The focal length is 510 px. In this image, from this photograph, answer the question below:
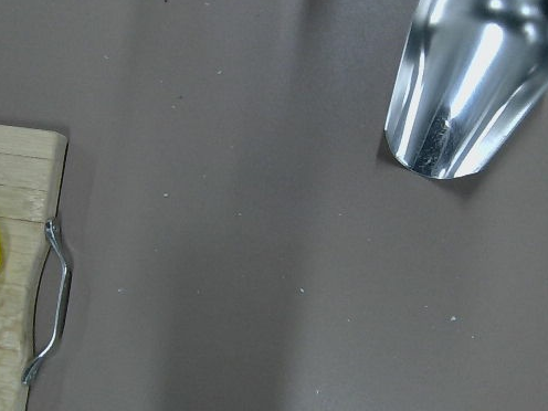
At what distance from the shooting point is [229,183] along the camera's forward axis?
0.364 m

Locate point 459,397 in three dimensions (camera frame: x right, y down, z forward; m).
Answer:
(0.123, 0.128, 0.335)

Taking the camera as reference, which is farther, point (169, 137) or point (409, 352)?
point (169, 137)

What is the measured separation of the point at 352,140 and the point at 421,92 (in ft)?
0.182

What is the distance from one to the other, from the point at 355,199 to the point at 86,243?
19.5cm

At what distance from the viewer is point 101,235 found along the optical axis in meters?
0.370

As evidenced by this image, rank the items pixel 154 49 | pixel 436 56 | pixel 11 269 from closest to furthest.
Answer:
pixel 436 56
pixel 11 269
pixel 154 49

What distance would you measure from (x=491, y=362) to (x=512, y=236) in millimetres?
85

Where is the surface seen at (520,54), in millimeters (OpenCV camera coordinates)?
(156, -96, 325)

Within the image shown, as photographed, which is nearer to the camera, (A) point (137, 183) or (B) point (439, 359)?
(B) point (439, 359)

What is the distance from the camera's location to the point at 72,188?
37.5 cm

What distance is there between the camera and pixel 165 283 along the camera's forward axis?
362 millimetres

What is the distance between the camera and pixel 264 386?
1.143 ft

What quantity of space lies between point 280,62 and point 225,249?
13.9cm

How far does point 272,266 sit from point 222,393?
95 millimetres

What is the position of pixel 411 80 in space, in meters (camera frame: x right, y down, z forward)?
(0.089, -0.081, 0.333)

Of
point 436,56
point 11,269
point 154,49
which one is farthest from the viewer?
point 154,49

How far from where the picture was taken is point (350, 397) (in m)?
0.342

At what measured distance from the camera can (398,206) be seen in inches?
13.83

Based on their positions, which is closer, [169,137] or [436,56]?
[436,56]

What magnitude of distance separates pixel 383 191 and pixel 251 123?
105 millimetres

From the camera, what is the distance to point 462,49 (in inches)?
12.99

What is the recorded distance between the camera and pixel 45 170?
362 mm
